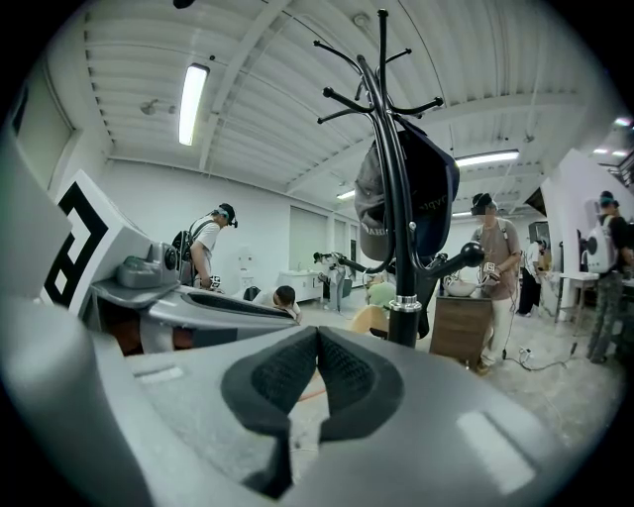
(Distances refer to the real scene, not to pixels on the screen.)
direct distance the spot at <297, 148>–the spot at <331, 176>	1.0m
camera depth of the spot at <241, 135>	1.8m
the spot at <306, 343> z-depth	0.1m
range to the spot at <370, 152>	0.3m
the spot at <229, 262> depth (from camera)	2.8m
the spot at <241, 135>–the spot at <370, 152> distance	2.6m
